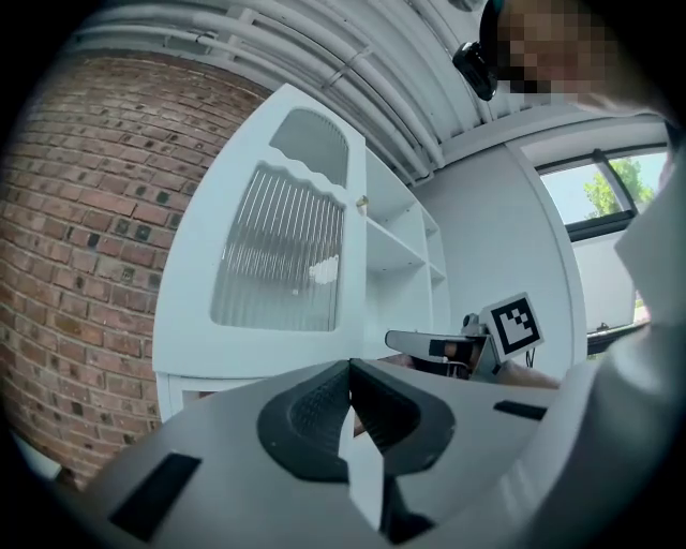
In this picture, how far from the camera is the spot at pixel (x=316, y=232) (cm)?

26.5 cm

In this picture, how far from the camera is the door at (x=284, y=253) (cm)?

22.4 cm

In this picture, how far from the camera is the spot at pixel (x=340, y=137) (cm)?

35.8 cm

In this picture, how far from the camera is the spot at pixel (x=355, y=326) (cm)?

27.1 cm

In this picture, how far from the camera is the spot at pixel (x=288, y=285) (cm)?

22.0 cm

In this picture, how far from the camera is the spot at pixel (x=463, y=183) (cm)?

103.0 cm

